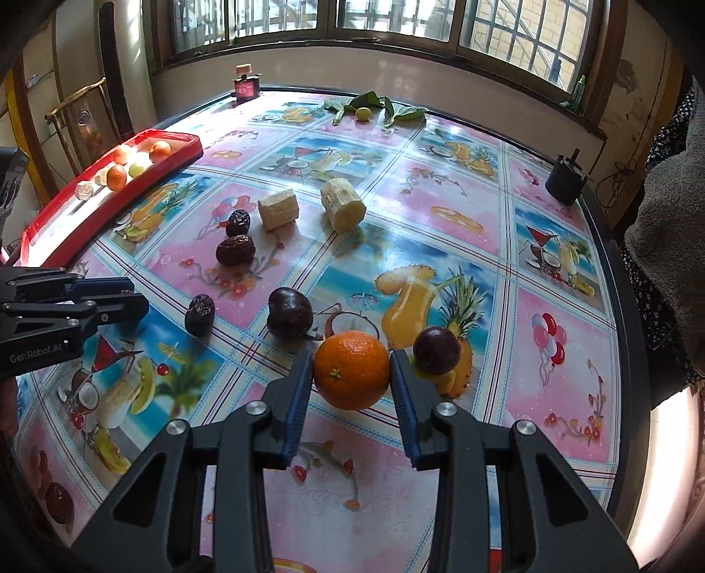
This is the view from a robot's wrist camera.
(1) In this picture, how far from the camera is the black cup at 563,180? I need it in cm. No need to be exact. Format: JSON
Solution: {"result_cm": 28}
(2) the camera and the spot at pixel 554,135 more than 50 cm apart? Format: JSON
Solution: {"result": true}
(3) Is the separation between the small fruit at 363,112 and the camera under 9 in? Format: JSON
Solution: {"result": false}
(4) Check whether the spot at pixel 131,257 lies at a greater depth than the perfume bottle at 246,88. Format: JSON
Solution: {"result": false}
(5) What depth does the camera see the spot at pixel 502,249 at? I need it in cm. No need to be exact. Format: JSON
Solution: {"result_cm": 22}
